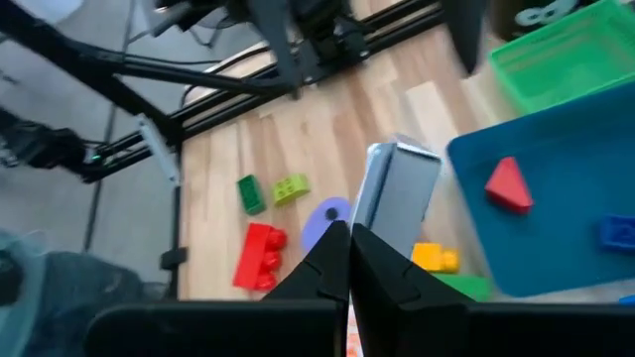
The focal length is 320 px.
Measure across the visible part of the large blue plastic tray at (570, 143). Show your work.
Physical size ≈ 19.4 cm
Opposite edges: (539, 112), (591, 283)
Apparent size = √((591 − 539)² + (283 − 112)²) = 179 px
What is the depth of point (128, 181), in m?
2.086
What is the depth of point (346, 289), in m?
0.063
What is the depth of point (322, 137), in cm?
54.6
